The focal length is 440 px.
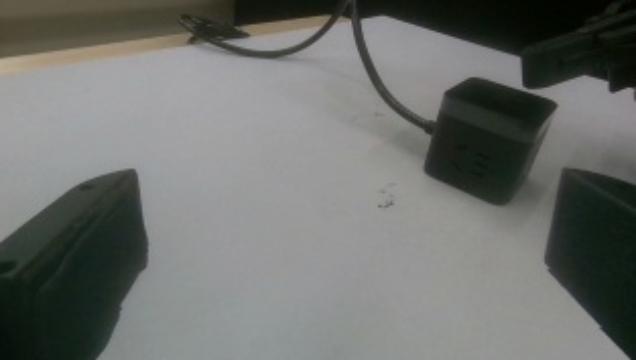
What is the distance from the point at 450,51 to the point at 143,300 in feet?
1.673

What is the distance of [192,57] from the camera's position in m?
0.429

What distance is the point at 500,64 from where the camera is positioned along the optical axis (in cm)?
55.6

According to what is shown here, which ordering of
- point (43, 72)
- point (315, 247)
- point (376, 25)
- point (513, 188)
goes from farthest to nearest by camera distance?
point (376, 25) > point (43, 72) > point (513, 188) > point (315, 247)

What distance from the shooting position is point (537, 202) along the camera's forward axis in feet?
0.958

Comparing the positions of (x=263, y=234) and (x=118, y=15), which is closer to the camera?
(x=263, y=234)

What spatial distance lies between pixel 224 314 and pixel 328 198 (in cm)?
10.1

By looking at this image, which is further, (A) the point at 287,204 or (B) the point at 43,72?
(B) the point at 43,72

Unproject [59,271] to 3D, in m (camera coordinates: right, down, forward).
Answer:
(-0.037, 0.013, 0.062)

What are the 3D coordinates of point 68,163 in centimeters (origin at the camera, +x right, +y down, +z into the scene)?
(-14.8, -1.0, 25.3)

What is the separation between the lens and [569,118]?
428 millimetres

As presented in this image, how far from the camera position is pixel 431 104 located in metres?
0.410

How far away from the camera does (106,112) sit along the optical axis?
1.015ft

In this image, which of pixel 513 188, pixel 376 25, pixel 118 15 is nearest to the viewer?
pixel 513 188

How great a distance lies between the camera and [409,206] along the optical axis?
26.7cm

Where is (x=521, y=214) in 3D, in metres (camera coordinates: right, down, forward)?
(0.125, 0.021, 0.277)

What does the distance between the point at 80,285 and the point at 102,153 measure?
22.4 centimetres

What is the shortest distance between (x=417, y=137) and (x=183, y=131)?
178mm

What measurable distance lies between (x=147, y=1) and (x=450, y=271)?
1.569m

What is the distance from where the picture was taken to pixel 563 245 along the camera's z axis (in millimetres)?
91

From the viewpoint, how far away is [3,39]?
1224 mm

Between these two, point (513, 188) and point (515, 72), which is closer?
point (513, 188)

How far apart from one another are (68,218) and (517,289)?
0.210 m
